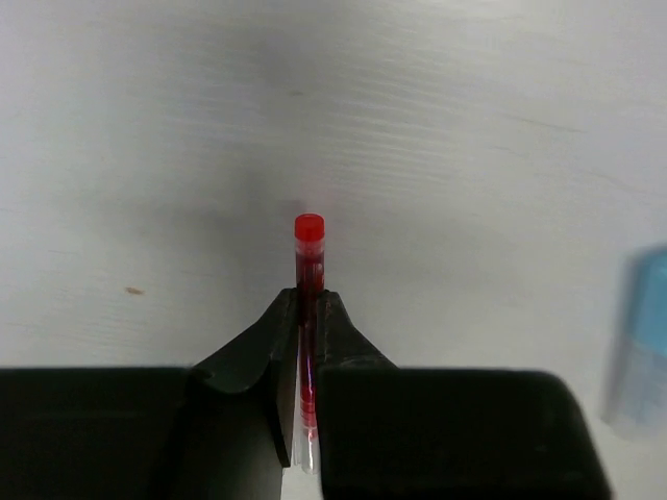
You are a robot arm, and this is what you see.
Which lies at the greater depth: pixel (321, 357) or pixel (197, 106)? pixel (197, 106)
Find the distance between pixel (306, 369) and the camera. approx. 14.4 cm
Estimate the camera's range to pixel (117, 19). approx. 11.5 cm
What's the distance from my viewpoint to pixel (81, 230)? approx. 15.3 cm
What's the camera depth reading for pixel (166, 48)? approx. 12.0 cm
